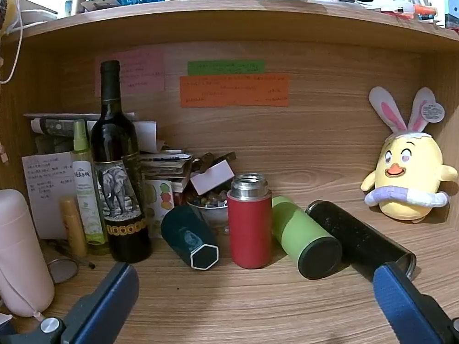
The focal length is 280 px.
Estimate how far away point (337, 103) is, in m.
0.565
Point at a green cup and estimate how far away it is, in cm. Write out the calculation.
Pixel: (308, 245)
Edge pixels: (287, 254), (314, 221)
Apparent span = √((314 − 287)² + (254 − 221)²) = 43 px
Actual span ≈ 5.9 cm
Distance from the camera = focal length × actual span ÷ apparent span = 280 × 5.9 ÷ 43 = 38.4 cm
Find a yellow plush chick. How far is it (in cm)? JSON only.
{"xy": [411, 170], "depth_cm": 47.6}
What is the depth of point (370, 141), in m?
0.602
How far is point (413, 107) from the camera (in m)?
0.541
